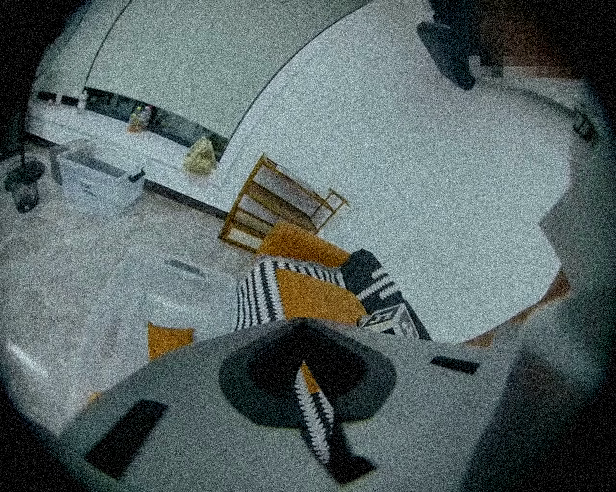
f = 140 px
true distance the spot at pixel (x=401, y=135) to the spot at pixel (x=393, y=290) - 137 cm
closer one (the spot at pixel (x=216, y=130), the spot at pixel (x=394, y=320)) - the spot at pixel (x=394, y=320)
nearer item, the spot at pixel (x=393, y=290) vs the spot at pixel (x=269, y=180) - the spot at pixel (x=393, y=290)
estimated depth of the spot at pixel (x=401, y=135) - 101 cm
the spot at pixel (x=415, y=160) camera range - 89 cm
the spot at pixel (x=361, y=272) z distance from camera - 90 cm
